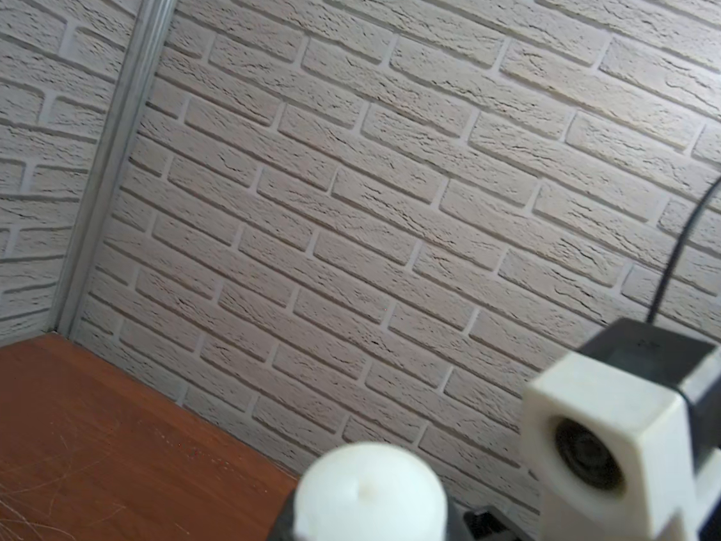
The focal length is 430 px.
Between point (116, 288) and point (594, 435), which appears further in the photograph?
point (116, 288)

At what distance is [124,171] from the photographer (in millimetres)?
720

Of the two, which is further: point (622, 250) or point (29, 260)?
point (29, 260)

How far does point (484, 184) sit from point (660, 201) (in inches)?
8.91

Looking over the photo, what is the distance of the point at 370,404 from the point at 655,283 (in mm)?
434

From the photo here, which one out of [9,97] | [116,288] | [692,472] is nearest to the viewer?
[692,472]

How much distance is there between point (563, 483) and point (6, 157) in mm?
716

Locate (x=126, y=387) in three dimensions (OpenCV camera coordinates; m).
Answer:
(-0.357, 0.167, 0.672)

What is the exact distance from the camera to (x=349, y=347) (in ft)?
2.206

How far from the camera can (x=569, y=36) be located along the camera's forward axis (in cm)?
54.9

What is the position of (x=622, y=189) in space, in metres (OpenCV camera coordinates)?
(0.348, -0.101, 0.563)

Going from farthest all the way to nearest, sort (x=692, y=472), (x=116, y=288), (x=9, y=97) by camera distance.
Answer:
(x=116, y=288) > (x=9, y=97) > (x=692, y=472)

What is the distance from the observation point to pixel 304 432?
70.5 centimetres

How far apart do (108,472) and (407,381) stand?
1.315 feet

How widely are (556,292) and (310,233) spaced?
0.365 m

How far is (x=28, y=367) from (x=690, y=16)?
38.61 inches

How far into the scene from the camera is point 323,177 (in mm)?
647

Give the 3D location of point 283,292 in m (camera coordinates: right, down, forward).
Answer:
(-0.121, 0.032, 0.684)

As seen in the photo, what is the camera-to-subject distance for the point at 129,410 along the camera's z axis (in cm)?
63.4

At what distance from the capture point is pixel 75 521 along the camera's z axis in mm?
457

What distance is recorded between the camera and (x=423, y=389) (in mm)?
656

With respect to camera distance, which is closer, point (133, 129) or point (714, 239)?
point (714, 239)

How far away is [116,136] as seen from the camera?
0.688 metres
